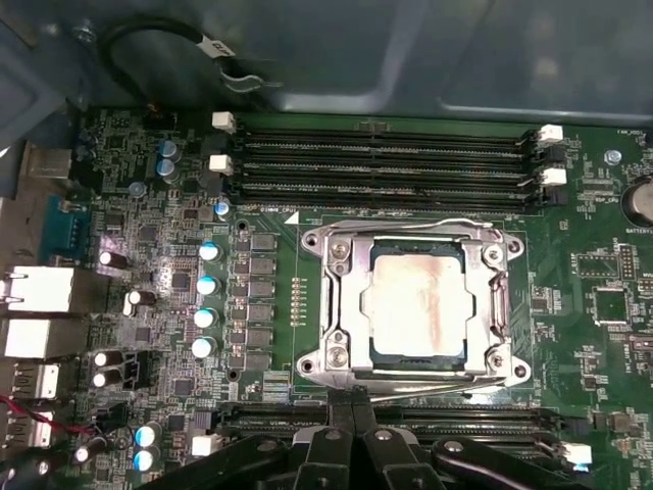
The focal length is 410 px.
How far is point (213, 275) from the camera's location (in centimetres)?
18.1

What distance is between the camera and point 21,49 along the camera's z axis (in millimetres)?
122

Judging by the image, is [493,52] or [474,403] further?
[474,403]

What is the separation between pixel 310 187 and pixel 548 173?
0.105 metres

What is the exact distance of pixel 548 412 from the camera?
0.559ft

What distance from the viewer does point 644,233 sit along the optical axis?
0.191 meters

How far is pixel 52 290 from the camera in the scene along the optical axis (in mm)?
150

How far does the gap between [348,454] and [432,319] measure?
0.087m

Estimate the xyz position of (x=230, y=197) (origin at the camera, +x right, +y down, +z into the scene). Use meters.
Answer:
(-0.042, -0.023, 0.178)

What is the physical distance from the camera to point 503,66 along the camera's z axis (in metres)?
0.160

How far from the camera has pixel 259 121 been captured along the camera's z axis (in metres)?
0.193

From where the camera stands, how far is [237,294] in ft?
0.587

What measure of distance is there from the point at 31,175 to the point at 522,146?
0.214 meters

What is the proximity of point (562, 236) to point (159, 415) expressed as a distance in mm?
199

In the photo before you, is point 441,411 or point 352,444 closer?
point 352,444

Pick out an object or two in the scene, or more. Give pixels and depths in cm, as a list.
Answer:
- cpu cover (346,307): 17.5 cm

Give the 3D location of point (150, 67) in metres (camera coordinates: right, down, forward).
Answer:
(-0.071, -0.074, 0.164)

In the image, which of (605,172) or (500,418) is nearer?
(500,418)
